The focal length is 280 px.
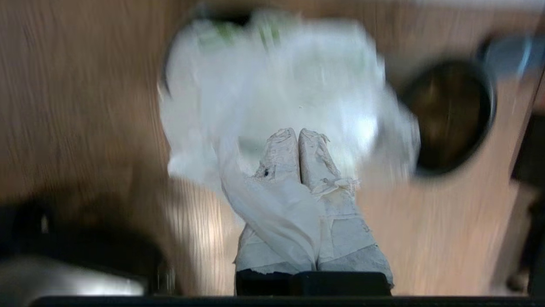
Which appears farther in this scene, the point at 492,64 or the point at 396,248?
the point at 396,248

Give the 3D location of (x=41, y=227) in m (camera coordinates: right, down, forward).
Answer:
(-0.449, 0.143, 0.539)

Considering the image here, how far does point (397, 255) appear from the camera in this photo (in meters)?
0.966

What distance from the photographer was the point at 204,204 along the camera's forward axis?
0.697m

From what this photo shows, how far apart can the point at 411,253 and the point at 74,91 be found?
109.1cm

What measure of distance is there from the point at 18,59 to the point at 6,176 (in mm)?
229

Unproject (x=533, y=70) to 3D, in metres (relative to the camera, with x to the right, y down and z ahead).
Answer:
(0.803, -0.254, 0.861)

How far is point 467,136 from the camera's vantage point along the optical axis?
19.12 inches

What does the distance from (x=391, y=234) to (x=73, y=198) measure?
908mm

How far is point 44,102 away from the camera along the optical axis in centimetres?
54.2

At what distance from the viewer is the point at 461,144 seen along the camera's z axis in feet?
1.607

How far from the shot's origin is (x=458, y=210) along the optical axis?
0.980 metres

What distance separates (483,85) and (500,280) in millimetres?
1143

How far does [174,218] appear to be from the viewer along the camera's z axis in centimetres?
68.6

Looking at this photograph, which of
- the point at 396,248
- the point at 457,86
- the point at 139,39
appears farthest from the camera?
the point at 396,248

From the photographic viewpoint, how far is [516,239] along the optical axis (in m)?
1.107

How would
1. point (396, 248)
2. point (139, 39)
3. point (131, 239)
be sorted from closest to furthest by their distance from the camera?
point (139, 39)
point (131, 239)
point (396, 248)

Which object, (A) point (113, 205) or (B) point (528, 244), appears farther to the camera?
(B) point (528, 244)

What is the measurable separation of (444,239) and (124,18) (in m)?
1.171

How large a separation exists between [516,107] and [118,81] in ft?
3.772

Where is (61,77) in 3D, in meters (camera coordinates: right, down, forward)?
(-0.409, -0.147, 0.540)

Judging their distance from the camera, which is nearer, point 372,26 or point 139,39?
point 139,39

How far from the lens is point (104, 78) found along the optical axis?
1.845 ft
